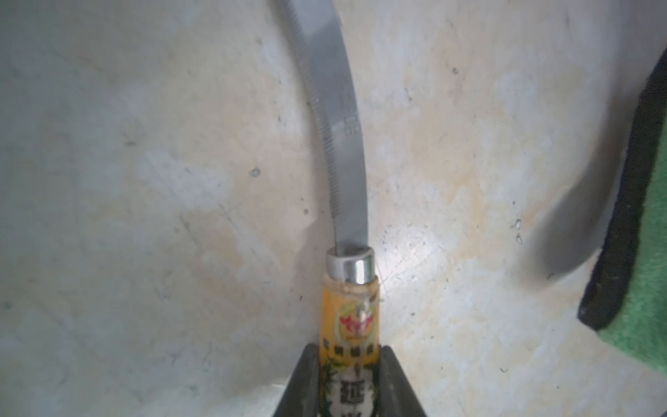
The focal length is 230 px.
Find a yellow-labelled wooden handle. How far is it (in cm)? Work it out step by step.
Position in the image: (355, 357)
Opposite edges: (319, 346), (378, 346)
Apparent size = 378 − 319 = 59 px
Actual size ≈ 1.8 cm
Distance = focal length × actual size / apparent size = 230 × 1.8 / 59 = 7.0 cm
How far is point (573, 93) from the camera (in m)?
0.097
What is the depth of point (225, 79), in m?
0.068
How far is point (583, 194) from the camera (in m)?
0.110
